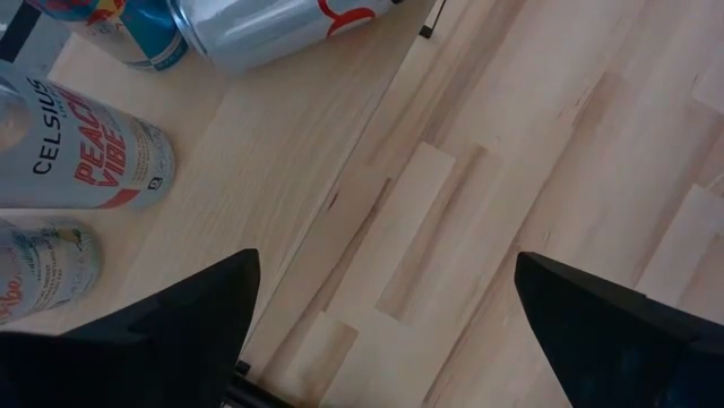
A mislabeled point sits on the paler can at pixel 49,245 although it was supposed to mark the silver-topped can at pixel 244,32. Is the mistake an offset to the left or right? left
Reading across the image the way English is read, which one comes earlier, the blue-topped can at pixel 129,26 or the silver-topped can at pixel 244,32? the blue-topped can
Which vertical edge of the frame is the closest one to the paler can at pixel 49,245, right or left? left
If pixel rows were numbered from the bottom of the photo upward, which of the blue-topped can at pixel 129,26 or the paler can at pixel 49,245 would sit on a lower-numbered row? the paler can
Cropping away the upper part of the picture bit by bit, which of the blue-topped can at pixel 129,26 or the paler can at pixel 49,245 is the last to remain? the paler can
